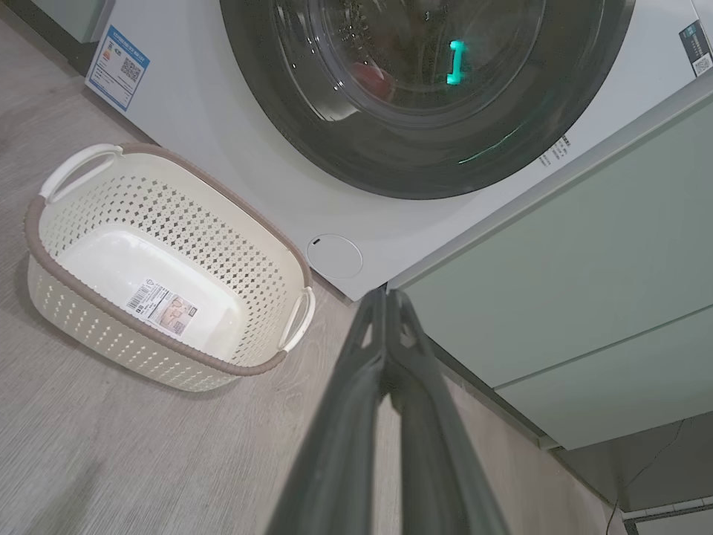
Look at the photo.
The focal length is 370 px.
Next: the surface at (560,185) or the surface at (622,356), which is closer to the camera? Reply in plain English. Of the surface at (560,185) and the surface at (622,356), the lower depth value goes to the surface at (560,185).
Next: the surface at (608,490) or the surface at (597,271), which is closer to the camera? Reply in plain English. Of the surface at (608,490) and the surface at (597,271), the lower depth value goes to the surface at (597,271).
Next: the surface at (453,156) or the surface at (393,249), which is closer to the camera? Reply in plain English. Of the surface at (453,156) and the surface at (393,249), the lower depth value goes to the surface at (453,156).
